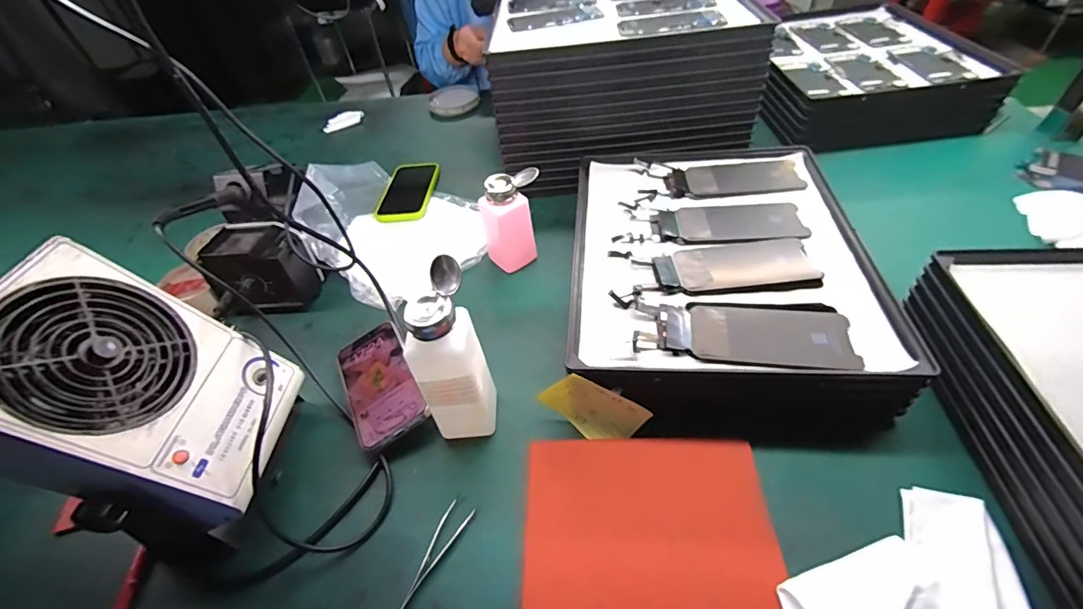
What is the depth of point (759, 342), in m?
0.430
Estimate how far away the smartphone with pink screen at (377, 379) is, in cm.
50.3
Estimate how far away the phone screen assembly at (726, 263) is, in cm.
49.9
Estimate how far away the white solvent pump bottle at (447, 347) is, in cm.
41.6
